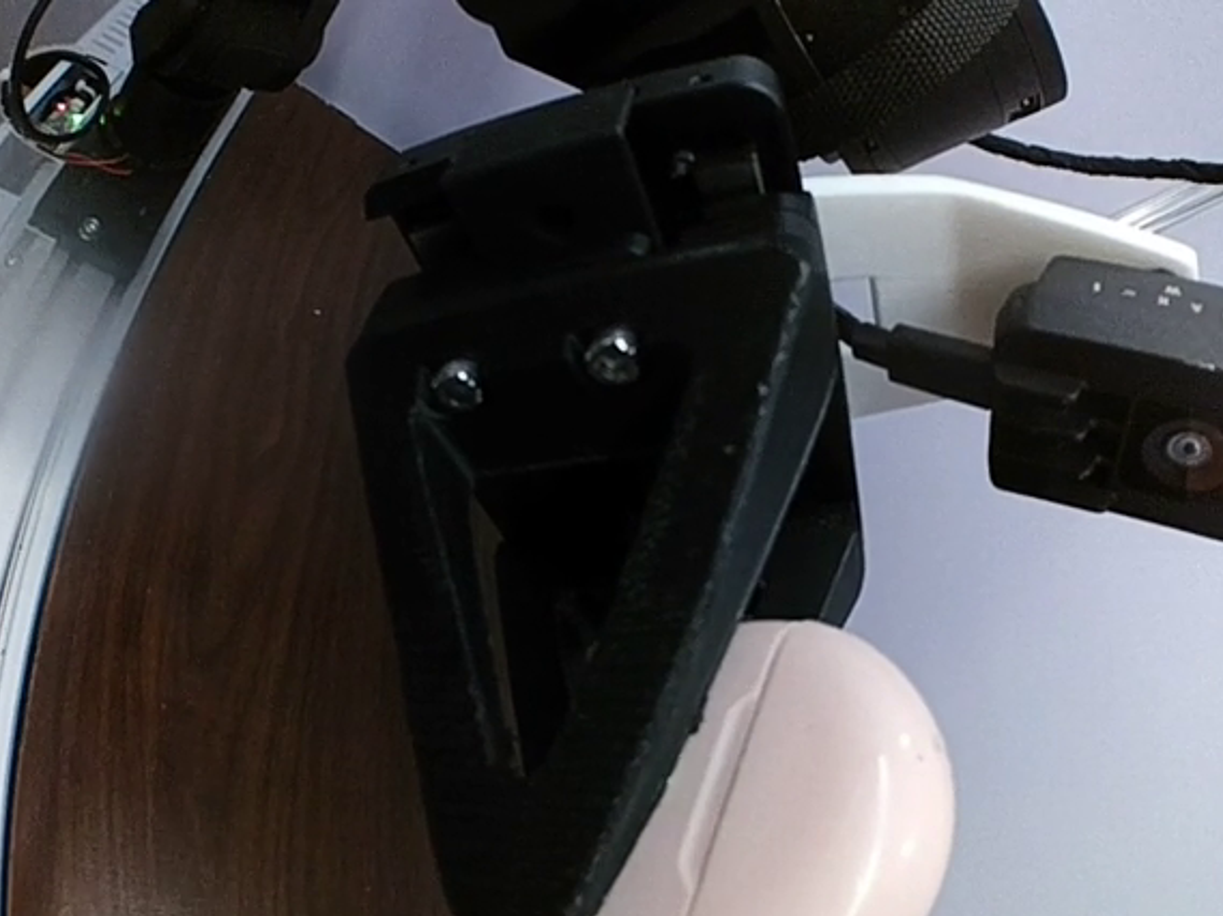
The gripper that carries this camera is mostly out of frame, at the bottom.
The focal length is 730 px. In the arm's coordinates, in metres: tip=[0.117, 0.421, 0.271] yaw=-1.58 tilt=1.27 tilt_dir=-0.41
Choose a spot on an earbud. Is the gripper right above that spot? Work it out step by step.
Earbud: pixel (781, 880)
Where the gripper would land: (172, 901)
Error right in the image ≈ -0.021 m, after correcting for the viewing angle (in raw pixels, the point is right of the landing spot)
Error up in the image ≈ -0.002 m
Image right, in the arm's axes = (cos(yaw), sin(yaw)) = (cos(-1.58), sin(-1.58)) = (-0.009, -1.000)
Image up, in the arm's axes = (-sin(yaw), cos(yaw)) = (1.000, -0.009)
Move = error right * image right + error up * image up = -0.021 * (-0.009, -1.000) + (-0.002) * (1.000, -0.009) = (-0.002, 0.021) m
Goal = tip + move = (0.117, 0.421) + (-0.002, 0.021) = (0.115, 0.442) m
Distance to move = sqrt((-0.002)^2 + 0.021^2) = 0.021 m
Lined up (within 0.02 m)? 0.021 >= 0.02, so no
